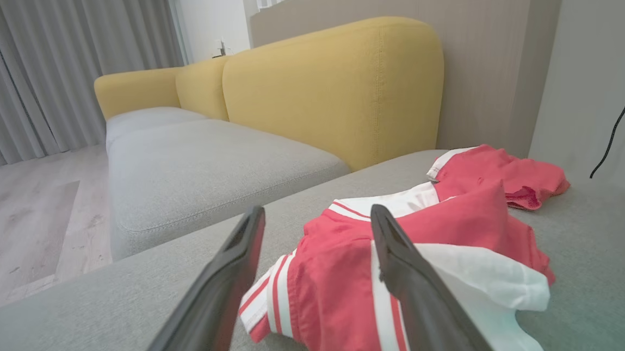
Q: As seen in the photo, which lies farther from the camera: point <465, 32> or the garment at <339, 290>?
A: point <465, 32>
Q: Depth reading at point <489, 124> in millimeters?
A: about 753 mm
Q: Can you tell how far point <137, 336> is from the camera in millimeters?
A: about 206 mm
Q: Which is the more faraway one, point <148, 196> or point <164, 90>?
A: point <164, 90>
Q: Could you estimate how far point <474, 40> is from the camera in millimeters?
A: about 727 mm
